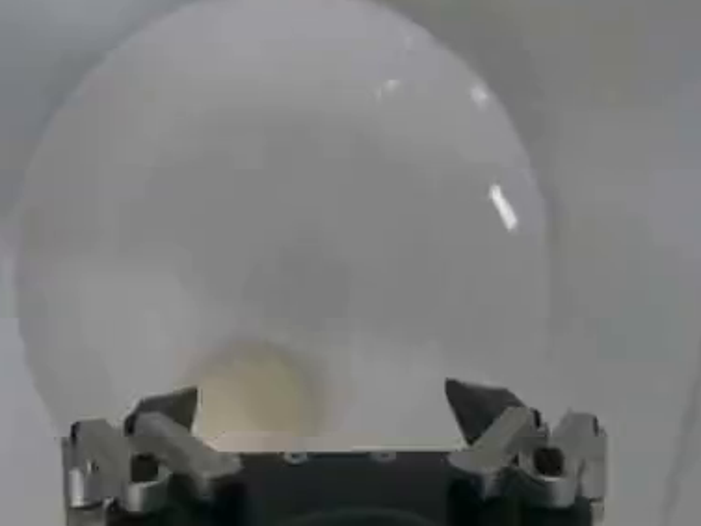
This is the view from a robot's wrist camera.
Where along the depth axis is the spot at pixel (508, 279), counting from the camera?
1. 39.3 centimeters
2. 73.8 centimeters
1
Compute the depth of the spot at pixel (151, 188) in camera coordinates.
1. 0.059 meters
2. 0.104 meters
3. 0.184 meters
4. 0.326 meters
4
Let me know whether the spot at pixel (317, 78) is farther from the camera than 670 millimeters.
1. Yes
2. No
2
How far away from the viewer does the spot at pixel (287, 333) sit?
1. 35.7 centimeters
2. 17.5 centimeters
1
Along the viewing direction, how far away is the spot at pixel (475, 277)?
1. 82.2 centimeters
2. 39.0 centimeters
2
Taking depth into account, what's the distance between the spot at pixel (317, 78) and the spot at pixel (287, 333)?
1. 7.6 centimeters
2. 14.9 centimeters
2
